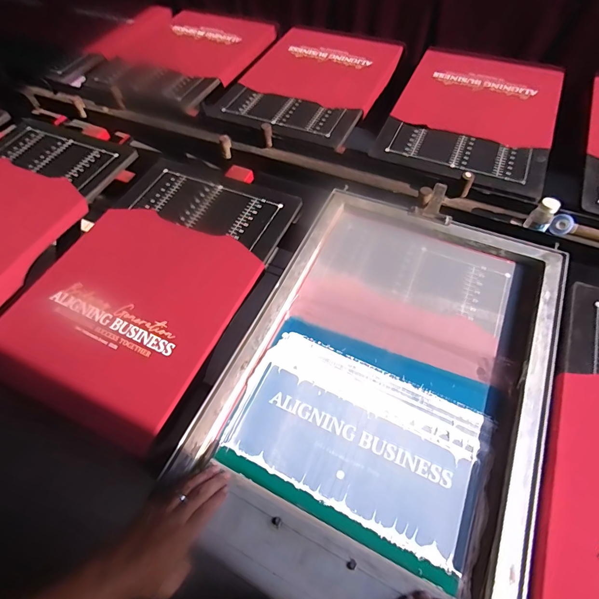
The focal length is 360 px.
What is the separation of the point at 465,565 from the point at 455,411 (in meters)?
0.20

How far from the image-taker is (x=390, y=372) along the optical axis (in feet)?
1.94

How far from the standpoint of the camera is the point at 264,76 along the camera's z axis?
1083 millimetres

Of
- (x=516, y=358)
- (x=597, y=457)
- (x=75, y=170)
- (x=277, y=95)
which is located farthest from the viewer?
(x=277, y=95)

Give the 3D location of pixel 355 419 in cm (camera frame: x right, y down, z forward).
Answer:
(8.6, 18.5, 55.5)

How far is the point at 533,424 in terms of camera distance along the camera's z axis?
0.51m

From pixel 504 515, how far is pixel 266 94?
1.07m

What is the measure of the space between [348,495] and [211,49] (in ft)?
4.37

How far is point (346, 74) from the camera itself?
106.2cm

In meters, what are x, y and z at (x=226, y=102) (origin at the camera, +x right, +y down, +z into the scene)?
(-0.210, -0.568, 1.040)

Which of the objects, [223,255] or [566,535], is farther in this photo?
[223,255]

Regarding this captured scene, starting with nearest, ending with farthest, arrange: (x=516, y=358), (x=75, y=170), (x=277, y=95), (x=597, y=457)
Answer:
(x=597, y=457) → (x=516, y=358) → (x=75, y=170) → (x=277, y=95)

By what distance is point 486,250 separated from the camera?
2.282 feet

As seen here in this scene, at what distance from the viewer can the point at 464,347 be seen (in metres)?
0.61

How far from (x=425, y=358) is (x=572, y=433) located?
225 millimetres

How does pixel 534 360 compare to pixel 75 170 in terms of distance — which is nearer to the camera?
pixel 534 360

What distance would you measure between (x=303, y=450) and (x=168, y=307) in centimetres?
35.9

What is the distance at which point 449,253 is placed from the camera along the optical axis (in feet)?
2.33

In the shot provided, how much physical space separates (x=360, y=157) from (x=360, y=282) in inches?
14.62

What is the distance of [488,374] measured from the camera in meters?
0.58

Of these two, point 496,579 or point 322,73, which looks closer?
point 496,579

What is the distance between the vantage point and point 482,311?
2.110ft

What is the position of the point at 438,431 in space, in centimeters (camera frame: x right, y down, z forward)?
(20.7, 19.8, 54.0)
